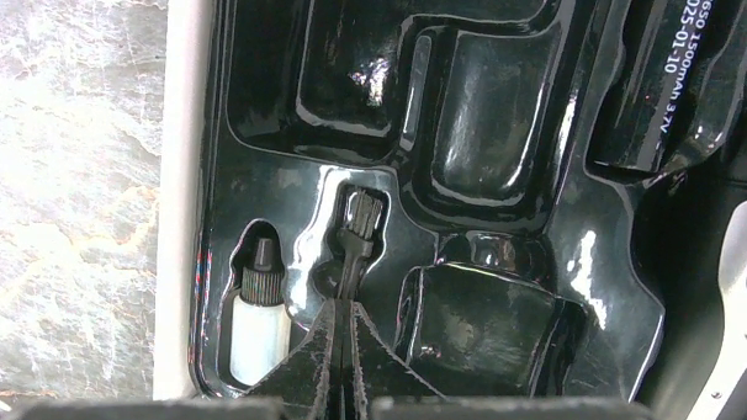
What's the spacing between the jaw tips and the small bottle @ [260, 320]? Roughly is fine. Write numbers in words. three centimetres
